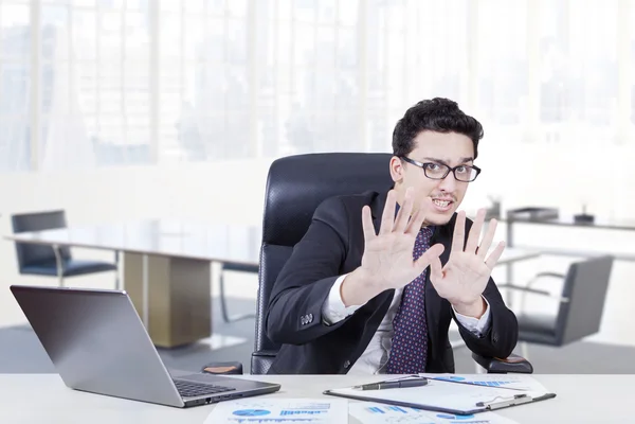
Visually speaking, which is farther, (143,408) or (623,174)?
(623,174)

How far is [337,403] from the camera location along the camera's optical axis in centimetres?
198

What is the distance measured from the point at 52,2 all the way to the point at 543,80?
6.20 metres

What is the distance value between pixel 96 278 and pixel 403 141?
5840 millimetres

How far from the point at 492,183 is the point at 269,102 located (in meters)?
3.51

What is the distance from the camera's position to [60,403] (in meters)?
2.04

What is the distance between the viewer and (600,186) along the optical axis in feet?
37.9

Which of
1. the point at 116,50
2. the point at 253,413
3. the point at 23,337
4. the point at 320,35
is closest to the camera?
the point at 253,413

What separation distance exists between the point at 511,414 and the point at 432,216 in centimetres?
79

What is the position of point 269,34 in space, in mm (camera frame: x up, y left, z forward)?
(1660, 451, 9695)

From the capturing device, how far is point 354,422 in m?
1.85

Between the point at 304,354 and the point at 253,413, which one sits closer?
the point at 253,413

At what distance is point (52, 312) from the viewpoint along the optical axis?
2064mm

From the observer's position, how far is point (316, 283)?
2.45 metres

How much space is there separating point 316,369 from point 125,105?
20.2ft

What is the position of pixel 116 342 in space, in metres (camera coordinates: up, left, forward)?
(-0.25, 0.38, 1.98)

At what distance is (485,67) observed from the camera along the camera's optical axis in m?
12.1

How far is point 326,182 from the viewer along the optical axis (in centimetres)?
297

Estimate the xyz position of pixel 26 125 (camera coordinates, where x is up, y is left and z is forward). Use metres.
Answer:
(0.65, 2.17, 7.75)

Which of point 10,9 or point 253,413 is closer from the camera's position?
point 253,413

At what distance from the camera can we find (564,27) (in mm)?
11859

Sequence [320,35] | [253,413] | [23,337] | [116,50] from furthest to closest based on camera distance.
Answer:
[320,35] > [116,50] > [23,337] > [253,413]

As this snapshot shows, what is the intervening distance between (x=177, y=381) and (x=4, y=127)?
19.3ft
